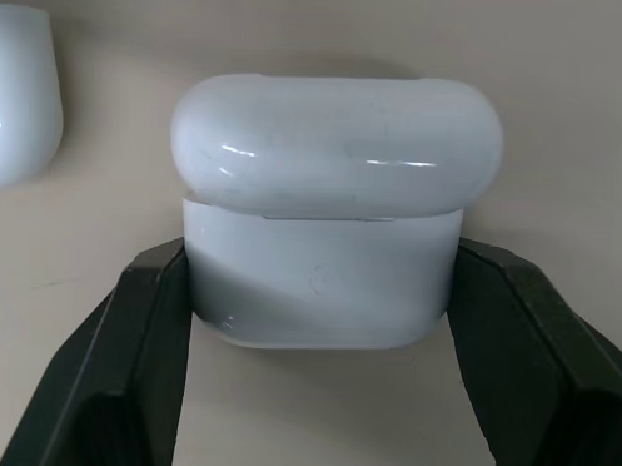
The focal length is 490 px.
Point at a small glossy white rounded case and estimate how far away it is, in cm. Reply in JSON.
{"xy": [334, 186], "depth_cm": 7.3}
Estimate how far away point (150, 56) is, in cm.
8.7
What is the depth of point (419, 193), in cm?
7.4
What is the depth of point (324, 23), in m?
0.084
